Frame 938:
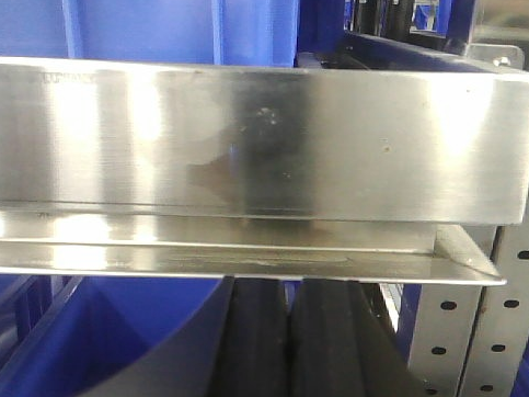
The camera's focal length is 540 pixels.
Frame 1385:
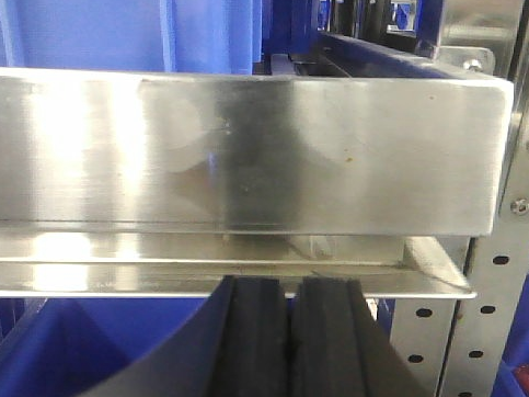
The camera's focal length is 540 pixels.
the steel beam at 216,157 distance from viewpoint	24 cm
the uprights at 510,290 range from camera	43 cm
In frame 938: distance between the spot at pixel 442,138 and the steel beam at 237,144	9 cm
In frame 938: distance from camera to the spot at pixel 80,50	25 cm
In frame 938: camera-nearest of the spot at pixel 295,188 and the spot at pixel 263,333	the spot at pixel 263,333
